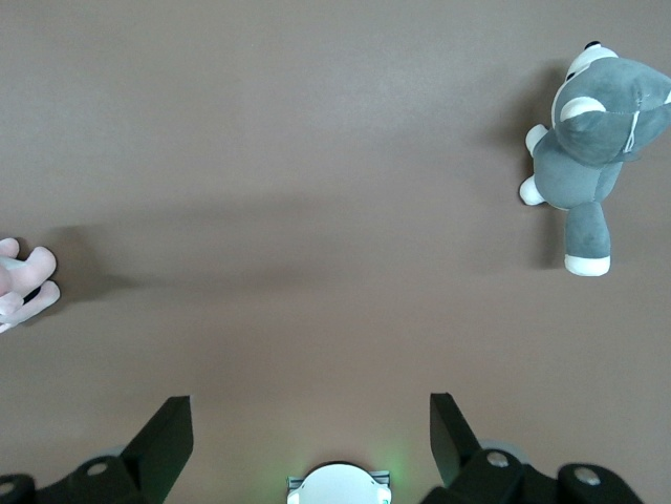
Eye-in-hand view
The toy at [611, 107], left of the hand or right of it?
Right
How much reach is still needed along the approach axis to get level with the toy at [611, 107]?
Approx. 27.4 centimetres
